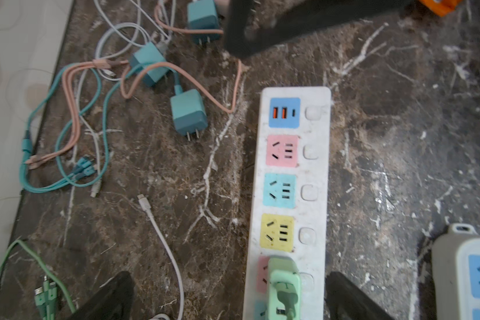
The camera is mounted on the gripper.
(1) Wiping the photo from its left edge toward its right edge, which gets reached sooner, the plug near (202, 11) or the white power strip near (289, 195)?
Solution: The plug
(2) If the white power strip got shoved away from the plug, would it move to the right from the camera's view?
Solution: Yes
